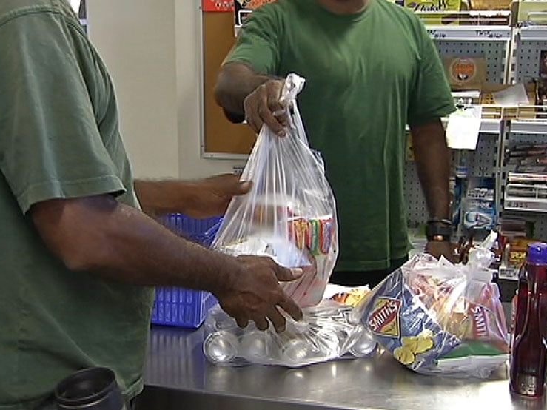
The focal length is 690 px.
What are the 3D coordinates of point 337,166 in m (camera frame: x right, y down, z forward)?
(0.19, -0.11, 2.01)

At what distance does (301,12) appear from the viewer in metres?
2.03

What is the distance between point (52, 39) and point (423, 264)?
0.81m

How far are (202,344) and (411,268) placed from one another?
433mm

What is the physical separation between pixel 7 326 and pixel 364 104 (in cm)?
135

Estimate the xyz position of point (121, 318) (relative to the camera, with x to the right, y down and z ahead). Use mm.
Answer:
(-222, 166, 1004)

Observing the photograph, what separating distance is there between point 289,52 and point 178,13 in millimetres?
1334

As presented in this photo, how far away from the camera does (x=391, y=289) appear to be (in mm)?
1243

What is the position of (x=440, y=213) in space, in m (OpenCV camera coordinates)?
(0.52, 0.03, 2.15)

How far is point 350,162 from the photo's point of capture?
2007 mm

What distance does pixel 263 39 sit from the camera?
6.41ft

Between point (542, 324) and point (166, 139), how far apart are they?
7.99ft

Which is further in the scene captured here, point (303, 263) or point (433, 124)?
point (433, 124)

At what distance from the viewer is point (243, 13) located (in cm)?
299

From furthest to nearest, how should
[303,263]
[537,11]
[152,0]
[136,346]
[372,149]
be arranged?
1. [152,0]
2. [537,11]
3. [372,149]
4. [303,263]
5. [136,346]

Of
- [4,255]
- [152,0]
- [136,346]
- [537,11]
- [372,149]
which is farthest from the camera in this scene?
[152,0]

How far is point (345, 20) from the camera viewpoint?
2051mm

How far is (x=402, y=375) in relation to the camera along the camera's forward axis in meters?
1.21

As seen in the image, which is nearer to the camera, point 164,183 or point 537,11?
point 164,183

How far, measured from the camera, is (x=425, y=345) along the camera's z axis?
3.87 feet

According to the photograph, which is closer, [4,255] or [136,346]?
[4,255]

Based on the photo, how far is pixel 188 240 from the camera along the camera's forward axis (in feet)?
3.31

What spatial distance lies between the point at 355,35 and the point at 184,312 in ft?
3.46
